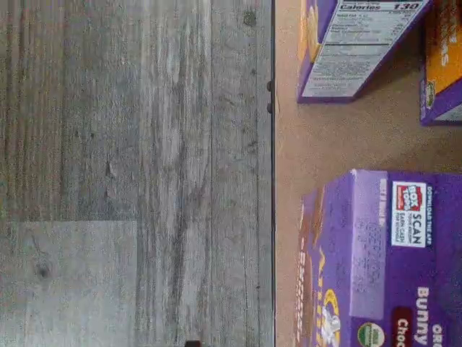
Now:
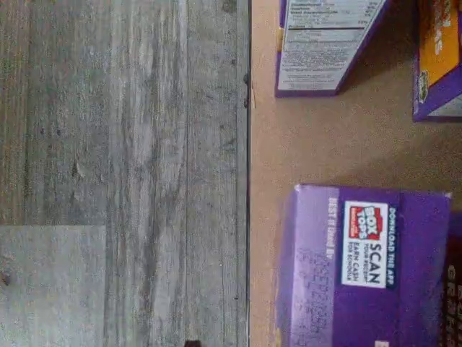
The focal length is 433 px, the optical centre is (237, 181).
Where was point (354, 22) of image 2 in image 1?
[381, 39]
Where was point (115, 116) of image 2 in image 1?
[144, 120]
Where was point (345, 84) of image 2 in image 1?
[361, 92]
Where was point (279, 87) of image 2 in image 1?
[304, 94]
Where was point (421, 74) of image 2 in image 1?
[428, 83]
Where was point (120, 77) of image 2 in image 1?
[150, 85]
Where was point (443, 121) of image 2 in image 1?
[447, 124]
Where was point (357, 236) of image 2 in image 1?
[403, 208]
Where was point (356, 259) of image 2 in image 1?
[402, 226]
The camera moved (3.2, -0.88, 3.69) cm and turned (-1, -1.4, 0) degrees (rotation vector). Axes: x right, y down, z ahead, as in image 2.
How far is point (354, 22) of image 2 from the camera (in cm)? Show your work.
Match in image 1: (381, 39)
Lens distortion: small
With the camera's turn undone = (381, 39) rotated by (1, 1.4, 0) degrees = (394, 29)
Shift in x = 394 - 354 = 40 px
Pixels from centre = 394 - 237 = 157 px
Depth = (focal length * move right - pixels from centre * move ahead) / shift = (433 * 3.2 - 157 * 3.69) / 40 = (1385.6 - 579.33) / 40 = 806.27 / 40 = 20.2 cm
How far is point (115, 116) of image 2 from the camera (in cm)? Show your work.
Match in image 1: (144, 120)
Lens distortion: small
With the camera's turn undone = (144, 120) rotated by (1, 1.4, 0) degrees = (155, 113)
Shift in x = 155 - 115 = 40 px
Pixels from centre = 155 - 237 = -82 px
Depth = (focal length * move right - pixels from centre * move ahead) / shift = (433 * 3.2 - (-82) * 3.69) / 40 = (1385.6 - (-302.58)) / 40 = 1688.18 / 40 = 42.2 cm
